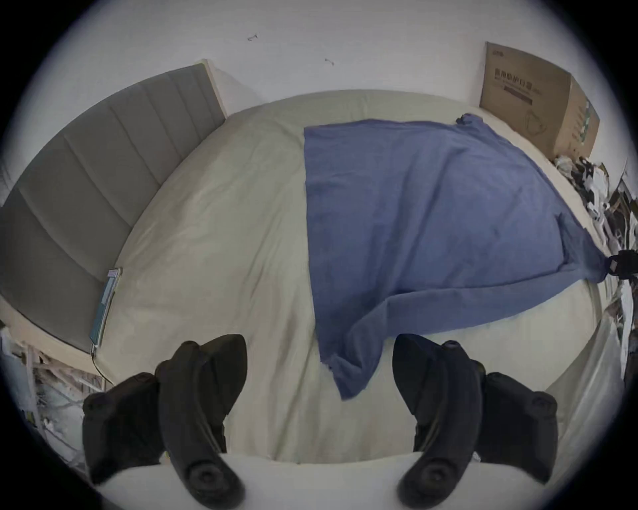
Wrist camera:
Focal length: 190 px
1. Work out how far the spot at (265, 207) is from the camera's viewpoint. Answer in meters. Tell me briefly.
Its depth is about 0.246 meters.
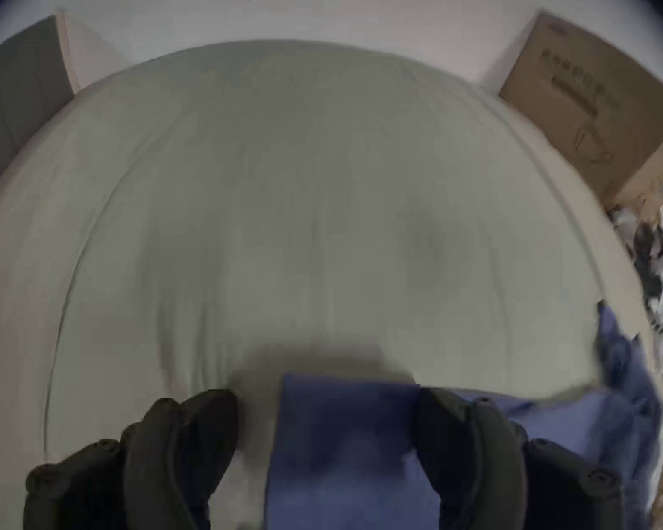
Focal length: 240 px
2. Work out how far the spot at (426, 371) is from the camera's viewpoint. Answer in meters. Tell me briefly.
Its depth is about 0.095 meters.
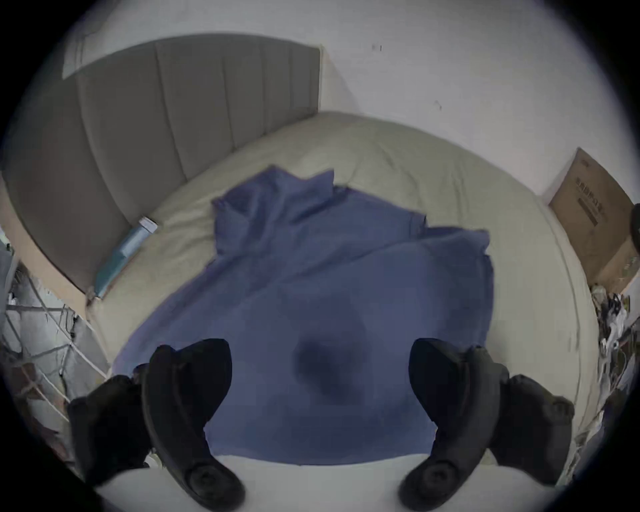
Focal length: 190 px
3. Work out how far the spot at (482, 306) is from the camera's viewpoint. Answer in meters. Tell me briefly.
Its depth is about 0.168 meters.
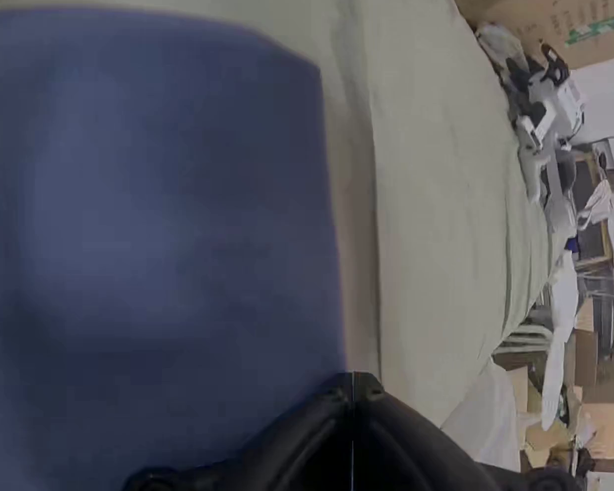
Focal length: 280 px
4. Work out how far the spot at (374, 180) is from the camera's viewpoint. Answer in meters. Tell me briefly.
Its depth is about 0.152 meters.
